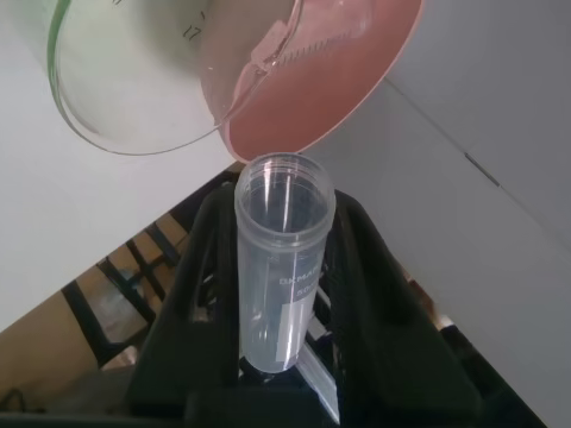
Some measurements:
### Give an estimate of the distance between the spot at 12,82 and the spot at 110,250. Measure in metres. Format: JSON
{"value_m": 0.234}

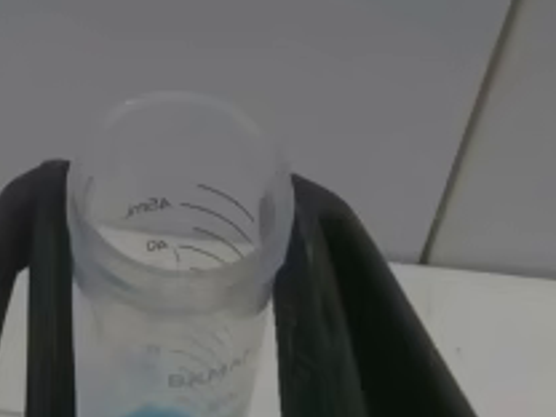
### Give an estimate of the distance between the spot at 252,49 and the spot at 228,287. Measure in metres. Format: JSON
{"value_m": 0.286}

